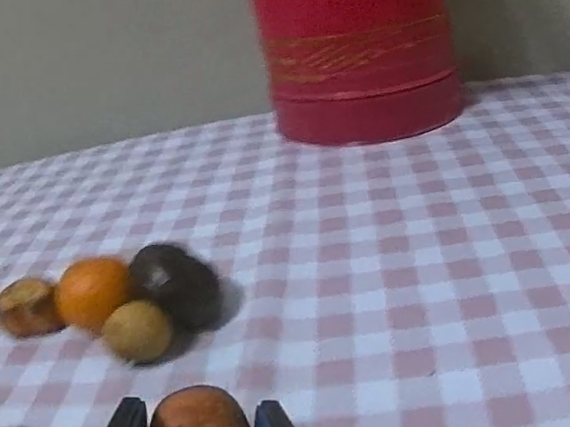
> In this image, is the dark purple fruit at (168, 275) narrower than 5.7 cm? (yes/no)
Yes
> Please tell me how long the dark purple fruit at (168, 275) is. No need to be exact. Tell me briefly.
4 cm.
> Depth estimate for the small brown fruit at (26, 304), please. No need to be exact. Tell me briefly.
The camera is 27 cm from the small brown fruit at (26, 304).
